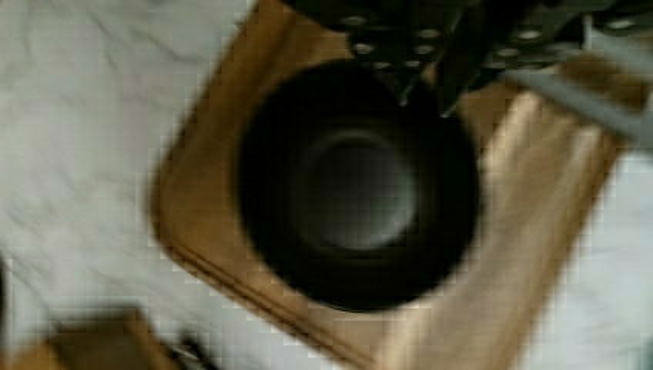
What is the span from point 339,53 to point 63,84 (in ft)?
0.80

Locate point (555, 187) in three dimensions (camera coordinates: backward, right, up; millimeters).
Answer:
(-375, 174, -5)

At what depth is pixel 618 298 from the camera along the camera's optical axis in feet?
1.20

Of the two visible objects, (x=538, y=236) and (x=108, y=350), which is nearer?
(x=108, y=350)

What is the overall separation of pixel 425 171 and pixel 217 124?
17.3cm

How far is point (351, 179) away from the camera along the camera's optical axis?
1.241 ft

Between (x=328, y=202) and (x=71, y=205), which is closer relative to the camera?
(x=328, y=202)

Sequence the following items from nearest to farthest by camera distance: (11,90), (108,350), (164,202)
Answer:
1. (108,350)
2. (164,202)
3. (11,90)

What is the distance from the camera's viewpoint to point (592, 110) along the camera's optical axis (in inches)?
14.05

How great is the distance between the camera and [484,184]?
0.32 m

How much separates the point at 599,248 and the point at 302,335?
24.1cm

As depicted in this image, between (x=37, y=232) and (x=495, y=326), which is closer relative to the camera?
(x=495, y=326)

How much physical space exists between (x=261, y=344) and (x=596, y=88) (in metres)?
0.34

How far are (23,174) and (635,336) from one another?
1.686 ft

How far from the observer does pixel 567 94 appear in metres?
0.36

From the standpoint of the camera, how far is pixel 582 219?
1.215 ft

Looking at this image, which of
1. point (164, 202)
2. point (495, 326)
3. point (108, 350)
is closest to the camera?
point (108, 350)

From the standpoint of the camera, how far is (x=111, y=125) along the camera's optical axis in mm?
411

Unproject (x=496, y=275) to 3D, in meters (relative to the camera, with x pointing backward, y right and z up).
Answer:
(-0.366, 0.125, -0.073)

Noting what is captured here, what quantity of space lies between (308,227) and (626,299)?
251 millimetres

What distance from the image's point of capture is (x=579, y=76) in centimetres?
38.2

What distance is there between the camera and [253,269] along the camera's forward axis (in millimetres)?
374

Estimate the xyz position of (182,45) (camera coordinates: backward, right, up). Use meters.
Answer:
(-0.415, -0.132, 0.118)
